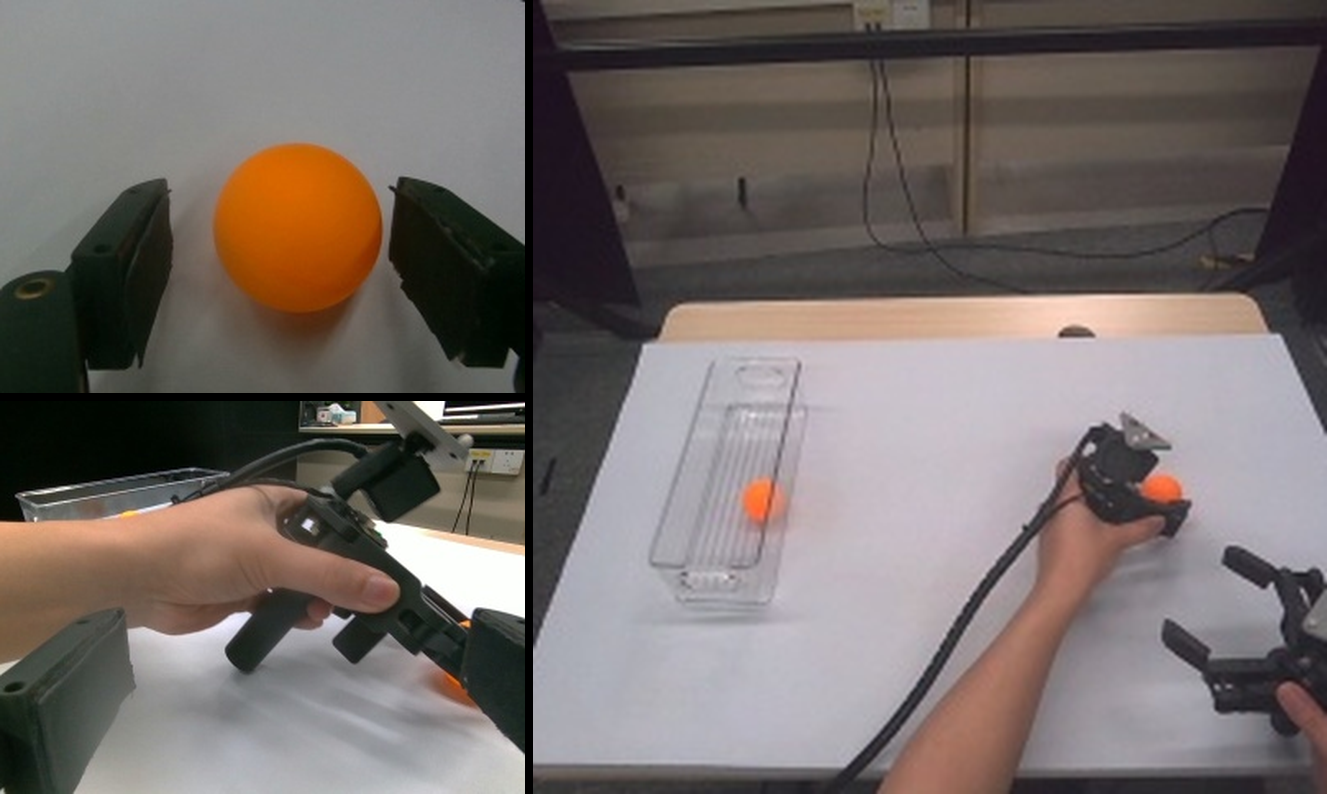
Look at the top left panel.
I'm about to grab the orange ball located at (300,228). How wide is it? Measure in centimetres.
3.7 centimetres
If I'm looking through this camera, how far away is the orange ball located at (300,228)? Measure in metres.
0.082 metres
